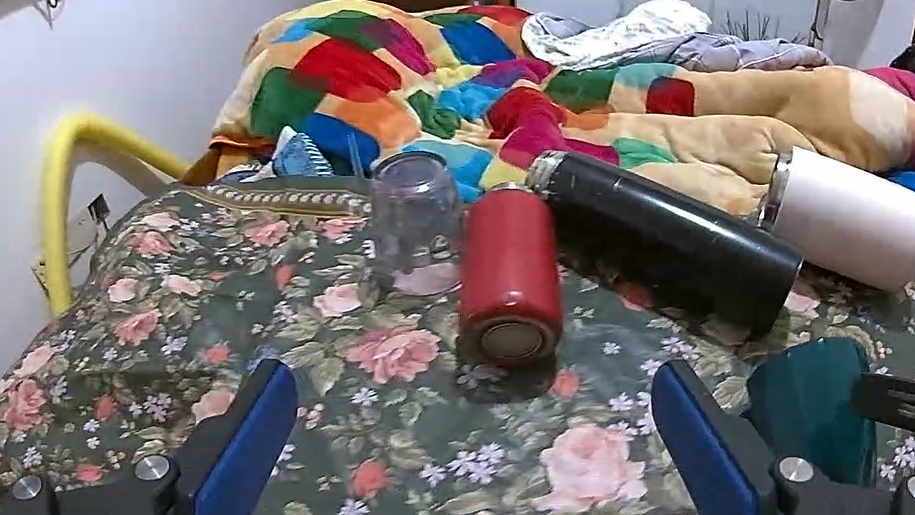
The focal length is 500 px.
Input: If the photo were flipped vertically, which side would the yellow tube be on, left or right?
Output: Left.
Input: If a person looks straight into the lens, is the white flask at (850,218) on their left side relative to the black flask at (668,238)?
Output: Yes.
Input: Were the two exactly the same model, which would appear bigger in this gripper's view, the black flask at (668,238) or the yellow tube?
Output: The black flask.
Input: If depth keying removed only the more distant of the yellow tube and the black flask at (668,238), would the black flask at (668,238) stay in the picture?
Output: Yes.
Input: Which half of the photo could be discarded by mistake without losing the black flask at (668,238), right or left?
Output: Left.
Input: Placing cropped thumbnails of the yellow tube and the red bottle at (511,270) side by side in their original left-to-right order, which would be at the left end, the red bottle at (511,270) or the yellow tube?
Output: The yellow tube.
